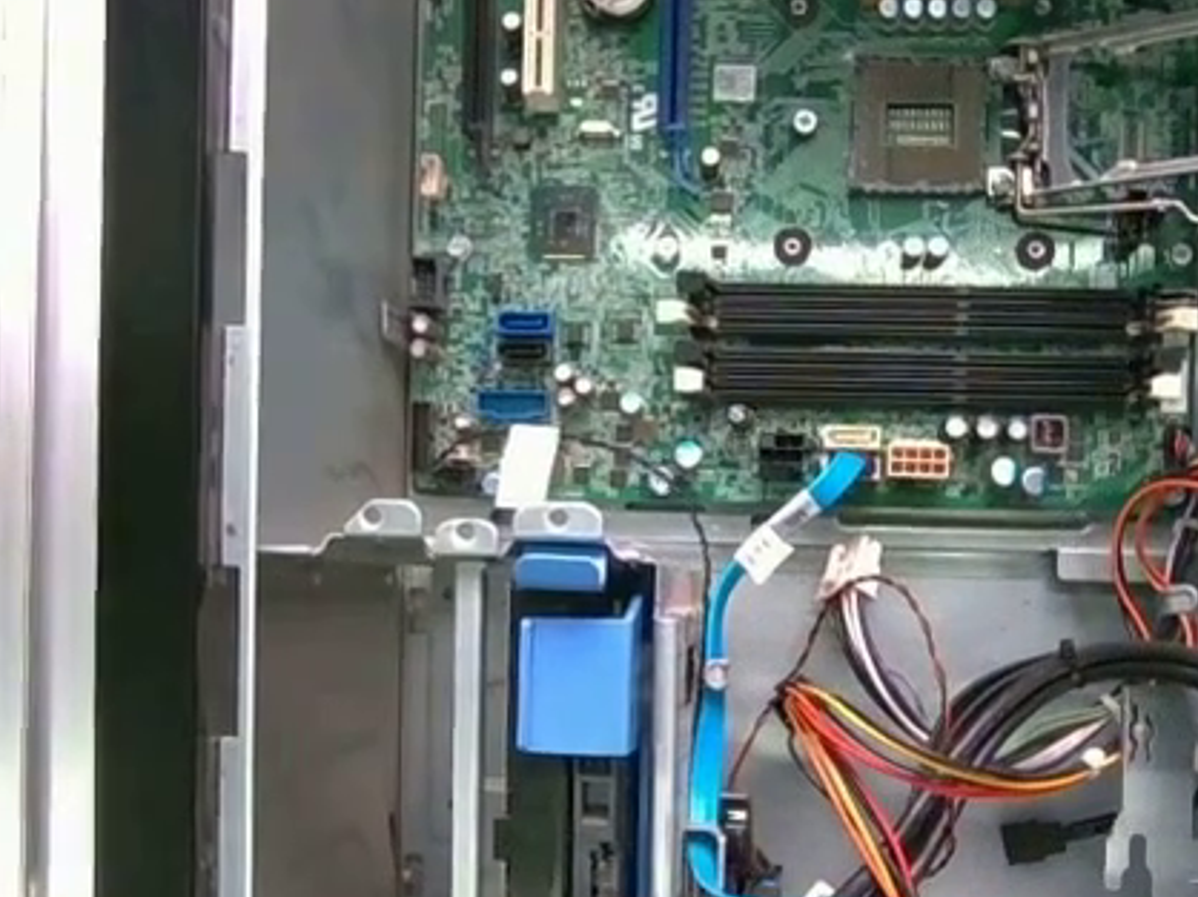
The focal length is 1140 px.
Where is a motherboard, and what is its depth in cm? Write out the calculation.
Position in the image: (758, 159)
Edges: (417, 191), (1191, 212)
Size in pixels = sqrt((1191 - 417)^2 + (212 - 191)^2) = 774 px
True size ≈ 23.7 cm
Depth = focal length * true size / size in pixels = 1140 * 23.7 / 774 = 34.9 cm
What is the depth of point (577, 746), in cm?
21.5
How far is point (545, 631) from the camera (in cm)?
21.5
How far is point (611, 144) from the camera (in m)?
0.35
